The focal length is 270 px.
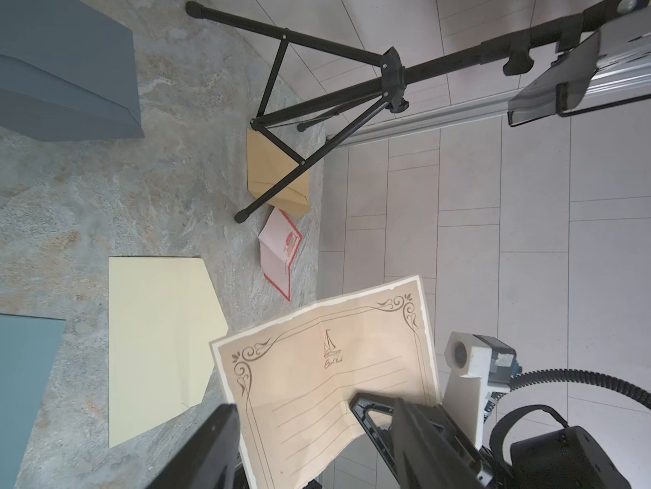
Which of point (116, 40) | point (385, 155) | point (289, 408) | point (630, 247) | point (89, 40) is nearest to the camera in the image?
point (289, 408)

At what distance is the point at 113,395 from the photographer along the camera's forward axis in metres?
0.32

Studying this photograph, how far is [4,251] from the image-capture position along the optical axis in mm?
245

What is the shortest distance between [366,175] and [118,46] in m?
0.59

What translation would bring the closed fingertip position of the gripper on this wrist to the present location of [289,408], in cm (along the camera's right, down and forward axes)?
(-2.8, 7.2, 12.6)

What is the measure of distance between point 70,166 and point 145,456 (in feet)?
1.16

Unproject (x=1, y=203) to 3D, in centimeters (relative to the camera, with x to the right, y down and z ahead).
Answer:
(-30.1, -3.7, 24.4)

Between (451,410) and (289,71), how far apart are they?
634 mm

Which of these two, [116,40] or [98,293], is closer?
[98,293]

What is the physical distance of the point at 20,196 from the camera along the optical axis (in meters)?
0.26

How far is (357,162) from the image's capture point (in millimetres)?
816

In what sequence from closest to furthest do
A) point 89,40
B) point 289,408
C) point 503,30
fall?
point 289,408, point 89,40, point 503,30

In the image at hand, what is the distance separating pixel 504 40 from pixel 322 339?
36.5cm

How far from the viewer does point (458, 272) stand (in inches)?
26.16

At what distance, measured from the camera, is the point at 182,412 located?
399 millimetres

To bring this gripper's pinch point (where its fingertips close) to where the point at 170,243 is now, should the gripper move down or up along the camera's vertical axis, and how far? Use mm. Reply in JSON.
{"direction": "up", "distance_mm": 56}

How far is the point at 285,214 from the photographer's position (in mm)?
626

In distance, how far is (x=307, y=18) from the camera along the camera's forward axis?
1.598ft

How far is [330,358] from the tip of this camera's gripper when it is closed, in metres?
0.16

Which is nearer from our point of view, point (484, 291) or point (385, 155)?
point (484, 291)

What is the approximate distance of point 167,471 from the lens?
61mm

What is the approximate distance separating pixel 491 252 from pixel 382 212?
0.906 ft

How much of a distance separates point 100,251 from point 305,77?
51.1 cm

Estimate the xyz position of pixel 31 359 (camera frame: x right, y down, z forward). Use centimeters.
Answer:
(-29.5, 10.7, 25.7)

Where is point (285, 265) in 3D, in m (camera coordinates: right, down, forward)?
(-0.094, 0.048, 0.626)

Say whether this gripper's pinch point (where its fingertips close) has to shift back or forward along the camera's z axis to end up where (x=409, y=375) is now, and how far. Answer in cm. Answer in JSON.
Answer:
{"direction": "forward", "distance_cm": 16.3}

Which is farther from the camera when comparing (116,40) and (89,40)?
(116,40)
